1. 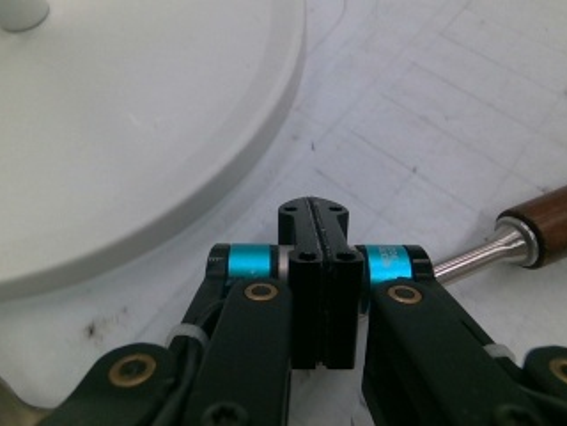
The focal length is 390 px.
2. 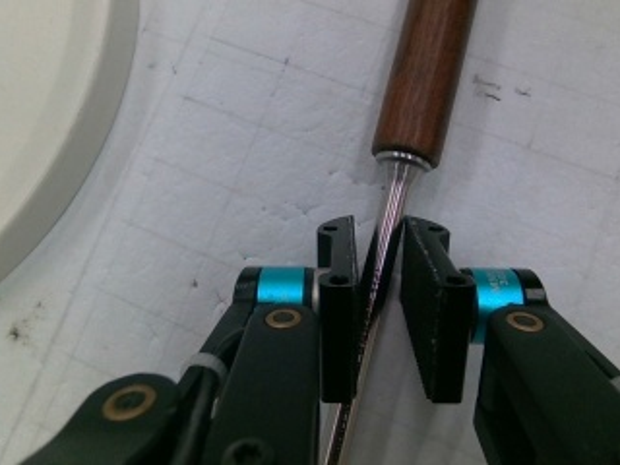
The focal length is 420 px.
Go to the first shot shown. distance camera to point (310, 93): 13.7 cm
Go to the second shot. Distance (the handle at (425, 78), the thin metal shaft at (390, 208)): 3.4 cm
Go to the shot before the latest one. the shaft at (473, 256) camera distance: 10.8 cm
